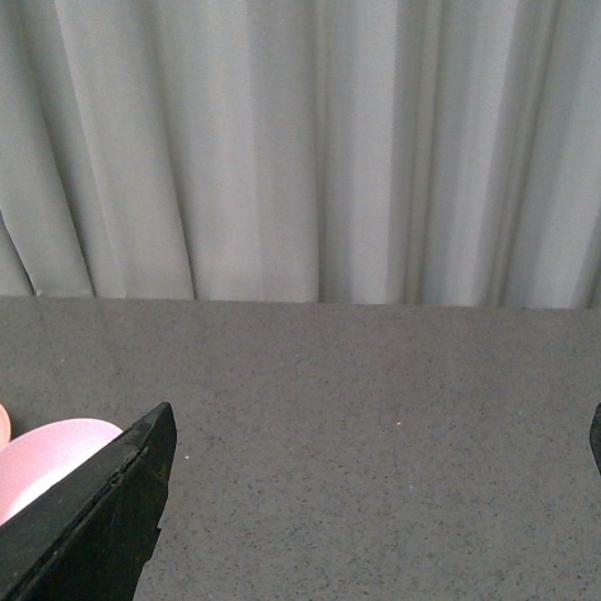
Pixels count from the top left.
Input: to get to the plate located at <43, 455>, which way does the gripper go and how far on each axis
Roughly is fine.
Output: Left 255mm, down 259mm, forward 229mm.
